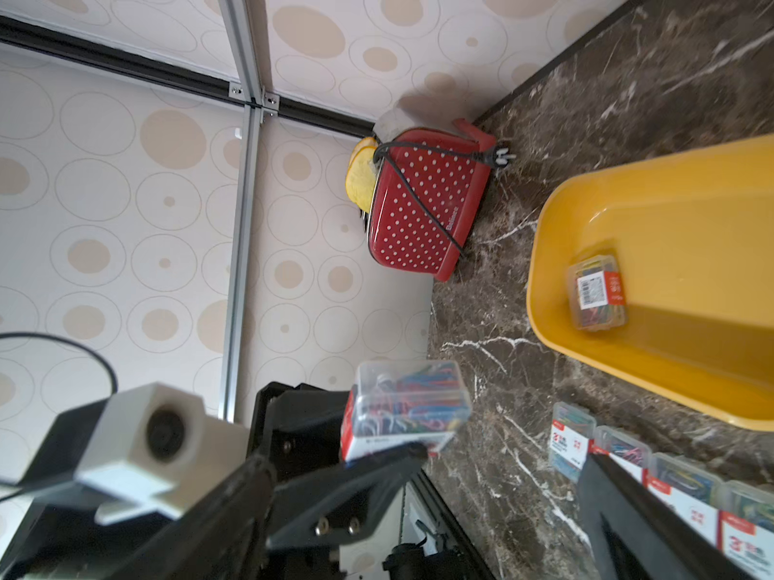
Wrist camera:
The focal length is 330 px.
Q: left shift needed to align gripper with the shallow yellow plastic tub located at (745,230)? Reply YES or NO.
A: NO
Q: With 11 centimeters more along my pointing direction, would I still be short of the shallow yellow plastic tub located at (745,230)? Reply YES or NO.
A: YES
